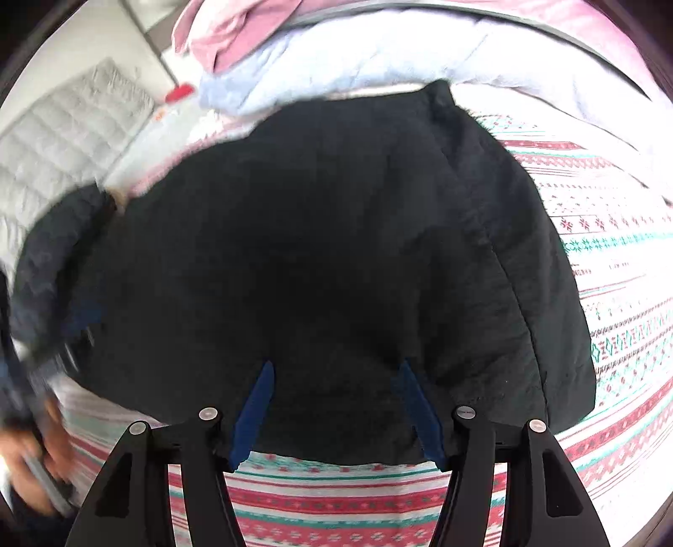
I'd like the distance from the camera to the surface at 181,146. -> The camera is 19.2 inches from the surface at 181,146.
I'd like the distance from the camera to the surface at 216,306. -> The camera is 8.0 inches from the surface at 216,306.
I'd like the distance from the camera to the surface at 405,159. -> The camera is 8.1 inches from the surface at 405,159.
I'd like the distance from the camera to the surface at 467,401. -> The camera is 5.2 inches from the surface at 467,401.
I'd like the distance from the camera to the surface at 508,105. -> The camera is 8.2 inches from the surface at 508,105.
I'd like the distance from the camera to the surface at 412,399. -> The camera is 3.8 inches from the surface at 412,399.
